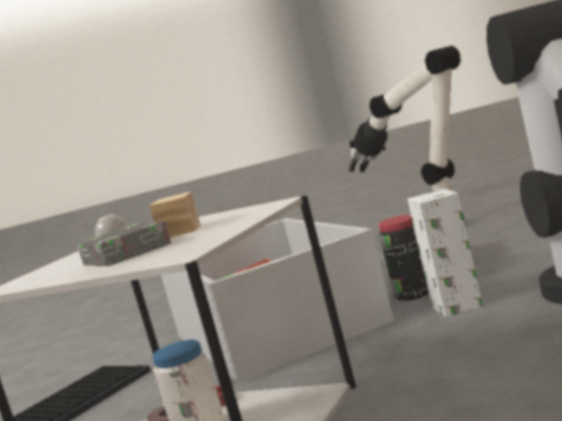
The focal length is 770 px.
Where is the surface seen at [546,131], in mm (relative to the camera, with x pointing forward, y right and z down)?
(1179, 409, -121)

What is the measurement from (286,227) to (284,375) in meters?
0.508

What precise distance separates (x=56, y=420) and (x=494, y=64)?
3.005ft

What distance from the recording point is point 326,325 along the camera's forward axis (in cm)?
130.1

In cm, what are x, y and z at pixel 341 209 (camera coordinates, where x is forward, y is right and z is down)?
(272.9, 21.5, -0.5)

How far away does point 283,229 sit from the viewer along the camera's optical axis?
1.683 meters

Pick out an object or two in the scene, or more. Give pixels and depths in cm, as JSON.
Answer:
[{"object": "jar", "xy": [188, 391], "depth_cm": 101.9}, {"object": "box", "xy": [124, 244], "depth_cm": 90.2}, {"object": "cube", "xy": [176, 214], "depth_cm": 98.7}]

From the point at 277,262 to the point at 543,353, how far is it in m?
0.443

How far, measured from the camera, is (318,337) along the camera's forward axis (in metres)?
1.296

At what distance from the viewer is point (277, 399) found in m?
1.107

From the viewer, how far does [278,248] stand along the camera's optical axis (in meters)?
1.680

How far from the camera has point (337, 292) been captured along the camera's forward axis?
51.39 inches

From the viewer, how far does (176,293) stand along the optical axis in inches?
59.11

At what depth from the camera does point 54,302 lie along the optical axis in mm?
2392
